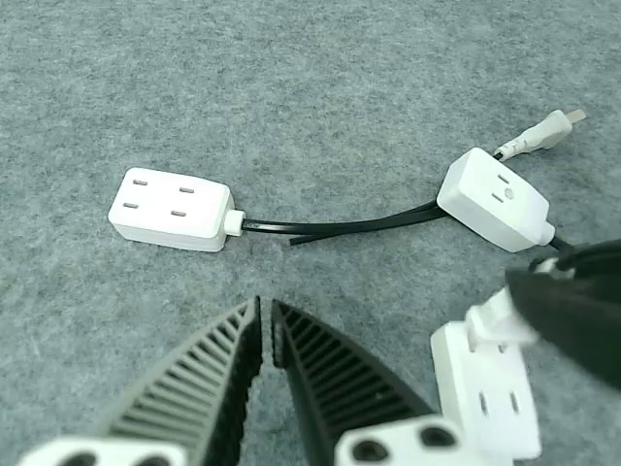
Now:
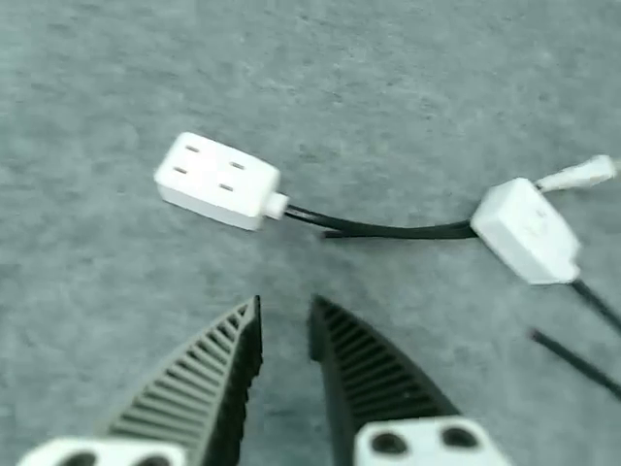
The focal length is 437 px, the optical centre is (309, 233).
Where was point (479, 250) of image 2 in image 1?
[453, 228]
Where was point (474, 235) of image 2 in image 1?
[445, 214]
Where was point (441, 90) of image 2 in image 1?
[387, 81]
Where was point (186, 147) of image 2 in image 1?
[134, 182]
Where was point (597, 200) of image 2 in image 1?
[562, 156]
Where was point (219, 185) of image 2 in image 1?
[172, 213]
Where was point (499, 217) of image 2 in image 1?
[462, 193]
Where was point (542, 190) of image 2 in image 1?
[504, 157]
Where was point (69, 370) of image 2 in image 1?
[51, 425]
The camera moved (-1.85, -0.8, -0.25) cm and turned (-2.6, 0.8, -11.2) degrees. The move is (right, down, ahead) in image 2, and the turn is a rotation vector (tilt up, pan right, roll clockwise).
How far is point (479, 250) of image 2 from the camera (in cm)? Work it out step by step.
Match in image 1: (453, 228)
Lens distortion: small
Without the rotation = (453, 228) rotated by (2.6, -0.8, 11.2) degrees = (446, 236)
Parallax in x = 446 - 479 = -33 px
Pixels from centre = 446 - 309 = 137 px
Depth = (focal length * move right - pixels from centre * move ahead) / parallax = (437 * (-1.85) - 137 * (-0.25)) / (-33) = (-808.45 - (-34.25)) / (-33) = -774.2 / (-33) = 23.5 cm
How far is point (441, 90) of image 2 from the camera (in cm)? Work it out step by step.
Match in image 1: (387, 81)
Lens distortion: small
Without the rotation = (387, 81) rotated by (2.6, -0.8, 11.2) degrees = (412, 77)
Parallax in x = 412 - 441 = -29 px
Pixels from centre = 412 - 309 = 103 px
Depth = (focal length * move right - pixels from centre * move ahead) / parallax = (437 * (-1.85) - 103 * (-0.25)) / (-29) = (-808.45 - (-25.75)) / (-29) = -782.7 / (-29) = 27.0 cm
